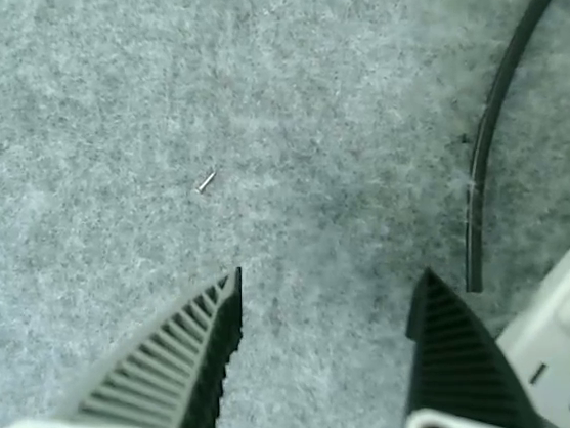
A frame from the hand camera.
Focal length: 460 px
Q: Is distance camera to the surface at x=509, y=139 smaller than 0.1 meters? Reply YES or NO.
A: NO.
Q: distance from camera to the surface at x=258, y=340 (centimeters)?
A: Somewhere near 16.2 centimeters.
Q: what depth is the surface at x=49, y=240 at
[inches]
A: Roughly 6.9 inches from the viewpoint.
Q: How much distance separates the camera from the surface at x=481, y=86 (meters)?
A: Somewhere near 0.160 meters.
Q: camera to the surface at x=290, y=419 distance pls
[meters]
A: 0.158 meters or so.
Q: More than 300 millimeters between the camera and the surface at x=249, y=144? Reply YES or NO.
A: NO.
